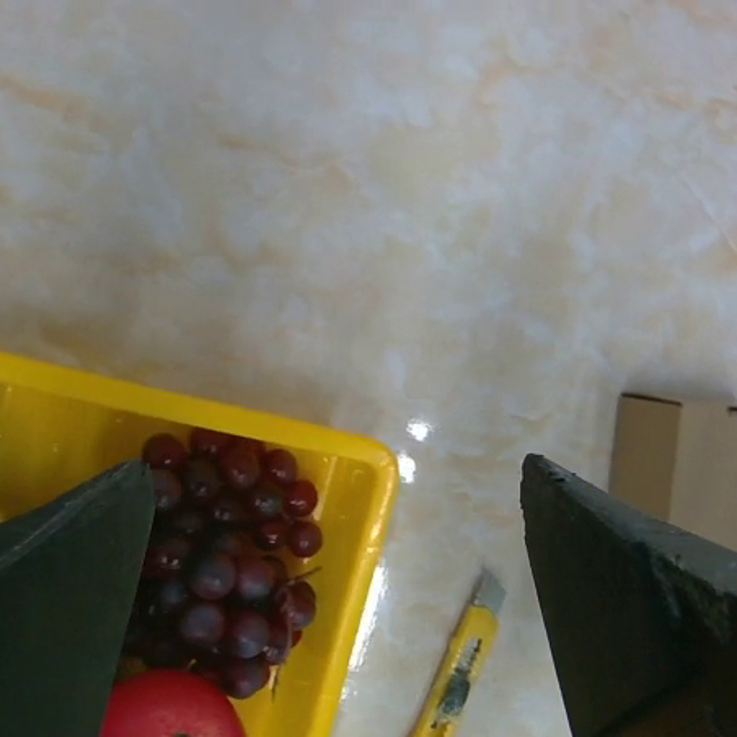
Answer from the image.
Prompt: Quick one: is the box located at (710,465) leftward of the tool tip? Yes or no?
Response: No

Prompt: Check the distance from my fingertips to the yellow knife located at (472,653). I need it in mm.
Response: 282

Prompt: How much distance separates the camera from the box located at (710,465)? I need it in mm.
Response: 354

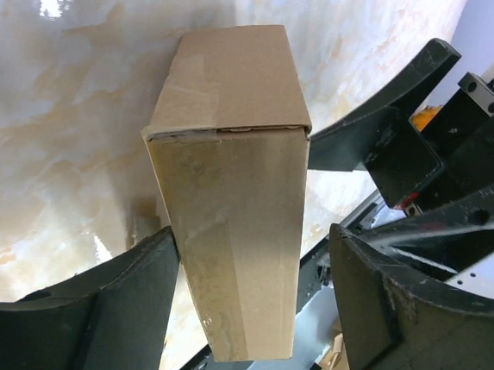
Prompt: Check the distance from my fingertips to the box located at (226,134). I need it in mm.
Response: 60

